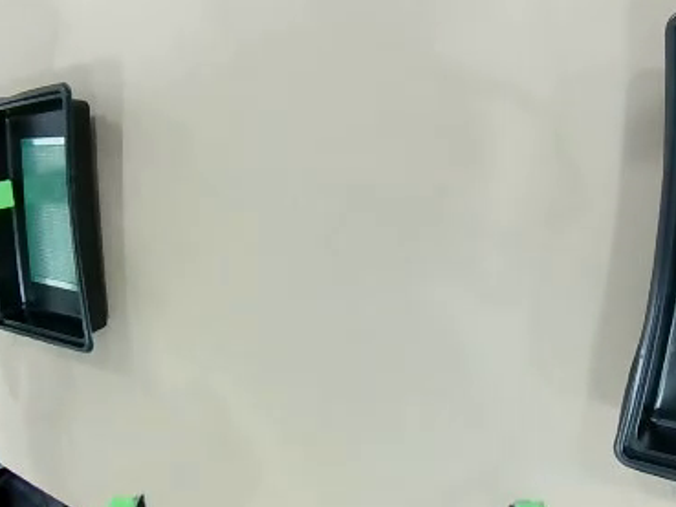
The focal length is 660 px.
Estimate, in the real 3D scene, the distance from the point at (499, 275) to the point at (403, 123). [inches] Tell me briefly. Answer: The real-world distance between the point at (499, 275) and the point at (403, 123) is approximately 3.5 inches.
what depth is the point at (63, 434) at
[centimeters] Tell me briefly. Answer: Looking through the camera, the point at (63, 434) is about 52.7 centimeters away.
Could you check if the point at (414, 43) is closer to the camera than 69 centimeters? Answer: yes
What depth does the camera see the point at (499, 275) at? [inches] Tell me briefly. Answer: The point at (499, 275) sits 12.2 inches from the camera.
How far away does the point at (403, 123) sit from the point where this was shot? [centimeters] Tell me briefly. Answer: From where the picture was taken, the point at (403, 123) is about 32.6 centimeters away.
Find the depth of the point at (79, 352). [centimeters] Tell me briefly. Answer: From where the picture was taken, the point at (79, 352) is about 49.5 centimeters away.
